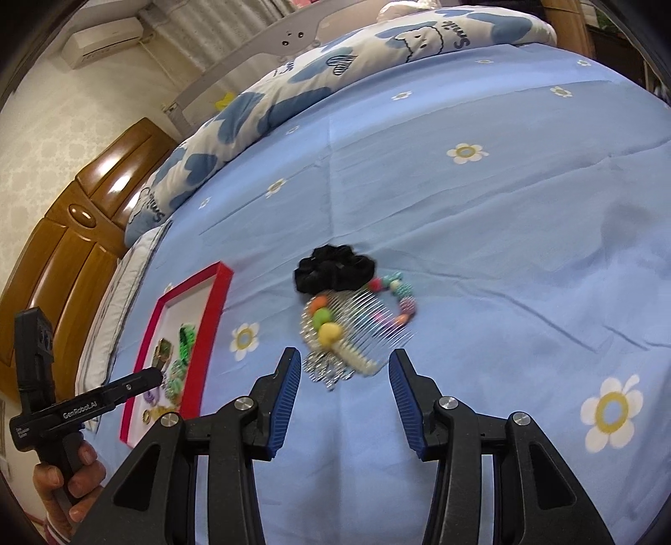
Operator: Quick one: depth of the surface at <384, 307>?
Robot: Estimated at 195mm.
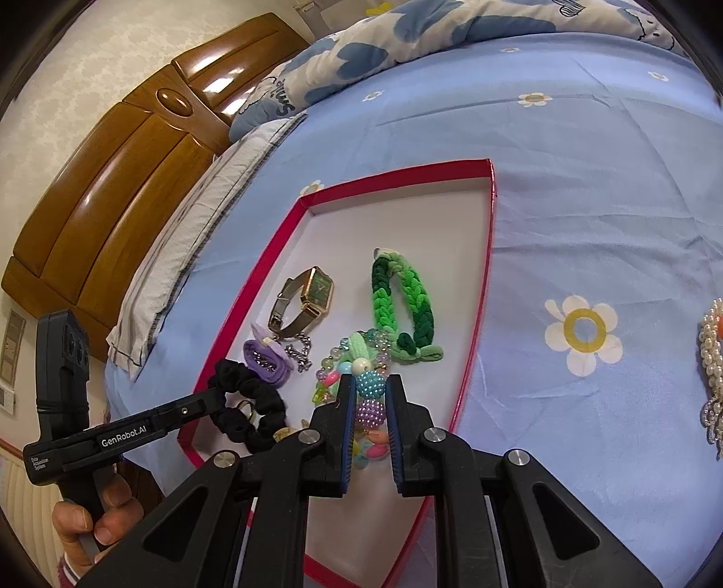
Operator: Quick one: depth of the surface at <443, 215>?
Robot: Estimated at 205mm.
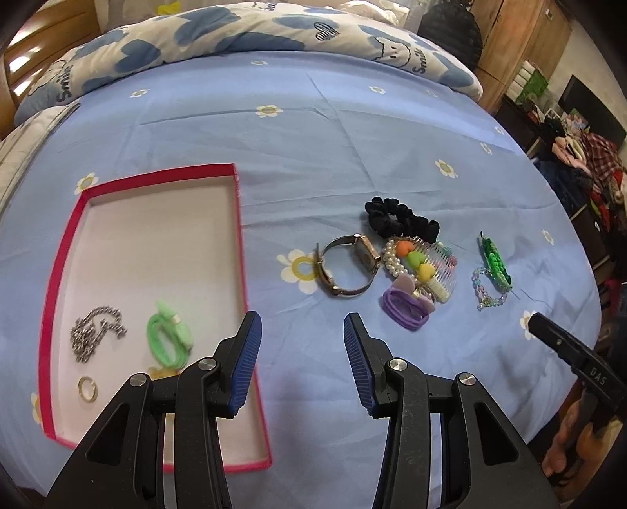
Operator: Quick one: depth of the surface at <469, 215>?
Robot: Estimated at 308mm.
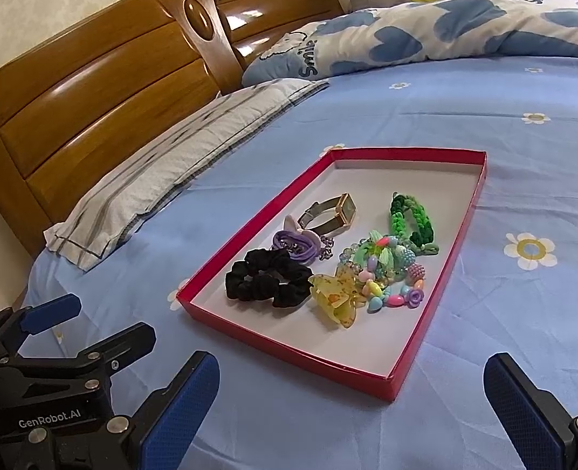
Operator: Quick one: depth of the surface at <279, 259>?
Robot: Estimated at 295mm.
